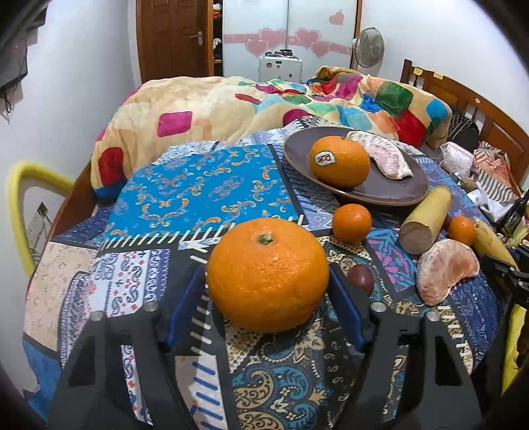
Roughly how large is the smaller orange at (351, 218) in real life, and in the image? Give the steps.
True span: about 3.2 cm
Edge pixels: (351, 203), (351, 244)
Span in pixels = 244 - 203 = 41 px
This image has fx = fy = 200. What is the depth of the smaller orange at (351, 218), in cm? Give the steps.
Depth = focal length * true span / span in pixels = 200 * 3.2 / 41 = 15.6 cm
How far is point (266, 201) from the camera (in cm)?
19.3
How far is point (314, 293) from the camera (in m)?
0.088
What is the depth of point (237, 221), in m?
0.174
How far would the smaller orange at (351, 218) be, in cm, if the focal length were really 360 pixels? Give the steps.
Depth = focal length * true span / span in pixels = 360 * 3.2 / 41 = 28.1 cm
